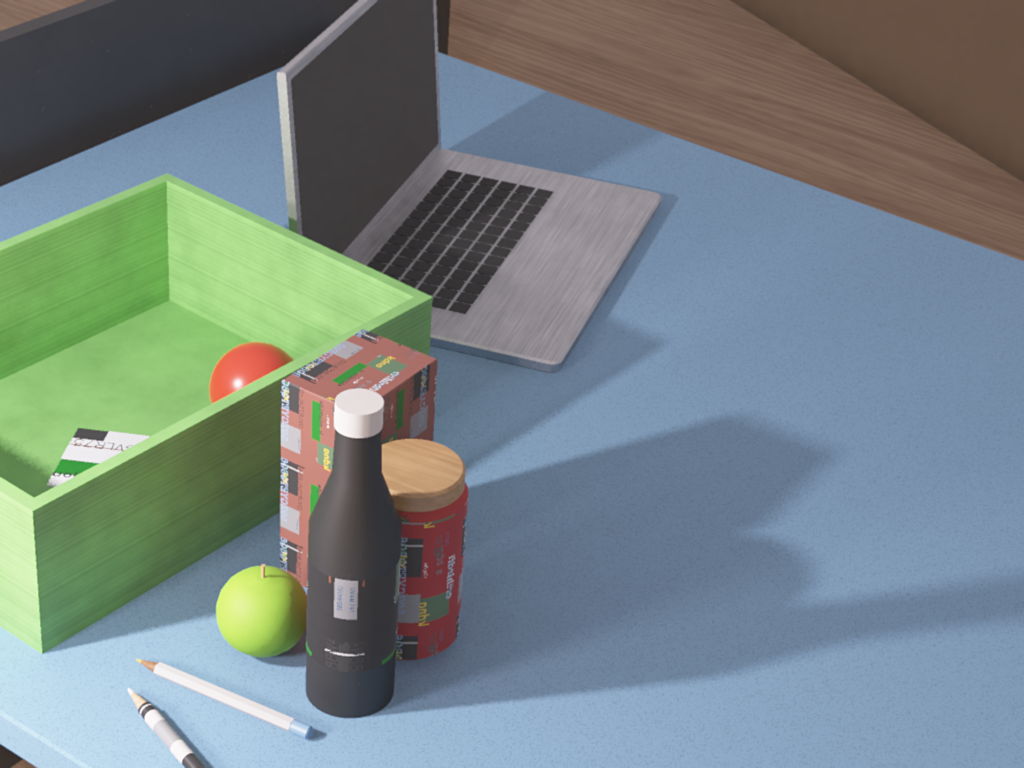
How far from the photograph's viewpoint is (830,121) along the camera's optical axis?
406.6cm

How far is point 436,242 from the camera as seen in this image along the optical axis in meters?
1.91

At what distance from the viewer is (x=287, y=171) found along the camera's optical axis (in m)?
1.73

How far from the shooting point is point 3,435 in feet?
5.27

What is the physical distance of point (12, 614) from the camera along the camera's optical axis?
1396 millimetres

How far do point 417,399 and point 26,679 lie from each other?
12.80 inches

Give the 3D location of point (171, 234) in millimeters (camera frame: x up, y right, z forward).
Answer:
(129, -294, 1764)

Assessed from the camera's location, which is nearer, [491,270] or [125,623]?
[125,623]

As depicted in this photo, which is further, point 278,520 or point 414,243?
point 414,243

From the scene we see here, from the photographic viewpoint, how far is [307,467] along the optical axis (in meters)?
1.42

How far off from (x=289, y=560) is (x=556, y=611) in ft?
0.64

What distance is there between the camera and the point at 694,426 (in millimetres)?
1691

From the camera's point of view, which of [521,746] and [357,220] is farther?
[357,220]

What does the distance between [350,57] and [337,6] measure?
0.56 metres

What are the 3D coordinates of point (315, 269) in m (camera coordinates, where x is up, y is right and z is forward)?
(0.093, -0.160, 1.662)

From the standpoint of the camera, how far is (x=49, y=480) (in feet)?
4.95

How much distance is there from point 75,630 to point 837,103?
299.1 cm

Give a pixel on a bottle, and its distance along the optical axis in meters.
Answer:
(353,570), 1.292 meters
